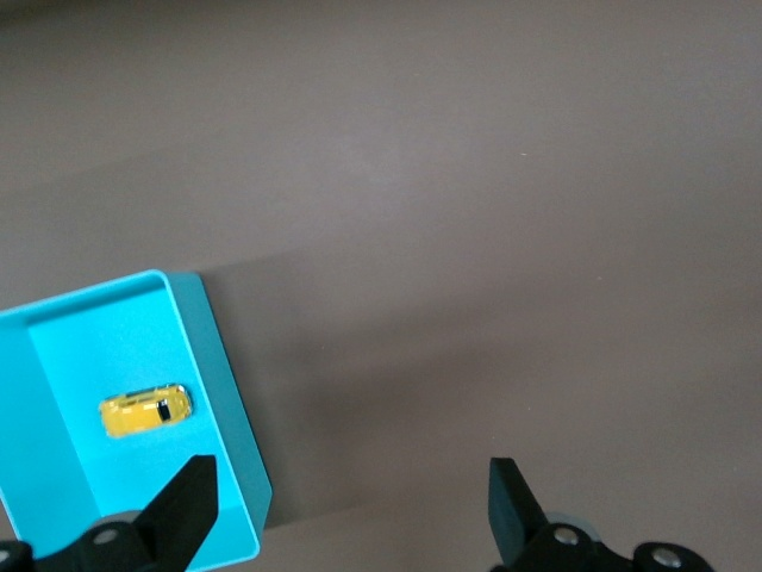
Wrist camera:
> Determine whether the yellow beetle car at (127, 414) is wider than 20 millimeters. Reply YES or NO.
YES
> What size is the yellow beetle car at (127, 414) along its longest edge?
Along its longest axis, the yellow beetle car at (127, 414) measures 105 millimeters.
